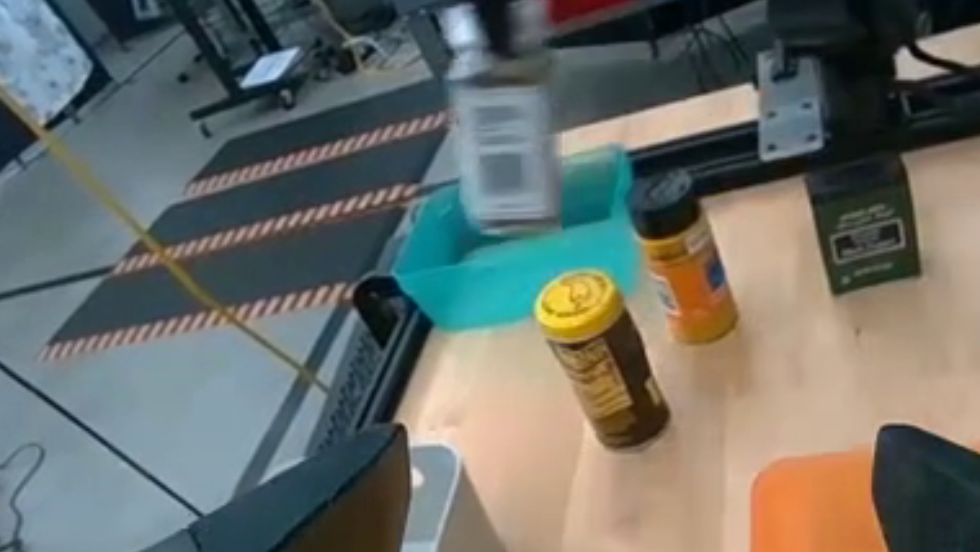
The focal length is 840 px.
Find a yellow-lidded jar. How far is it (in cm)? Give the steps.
Location: (581, 315)
Endpoints: (570, 376), (640, 341)
Size in pixels = sqrt((640 - 570)^2 + (376 - 341)^2) = 78 px
Real size ≈ 4.4 cm
Distance from the camera = focal length * real size / size in pixels = 840 * 4.4 / 78 = 47.4 cm
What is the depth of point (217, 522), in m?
0.08
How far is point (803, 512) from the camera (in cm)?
39.3
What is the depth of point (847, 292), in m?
0.55
